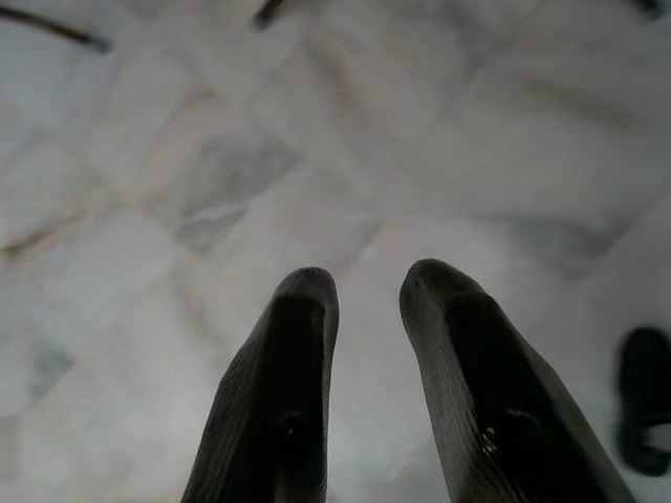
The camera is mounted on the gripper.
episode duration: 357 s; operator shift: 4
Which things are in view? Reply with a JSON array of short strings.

["two gripper fingers", "floor", "dark object at the right edge", "thin dark rods at the top edge"]

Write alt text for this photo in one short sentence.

Two dark gripper fingers point out over a pale, grey-veined marble floor.

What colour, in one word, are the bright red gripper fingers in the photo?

Black

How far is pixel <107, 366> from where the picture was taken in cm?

79.9 cm.

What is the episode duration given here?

357 s

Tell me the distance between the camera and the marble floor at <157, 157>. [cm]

81.2 cm.

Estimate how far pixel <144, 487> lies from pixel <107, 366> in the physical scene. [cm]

23.0 cm.

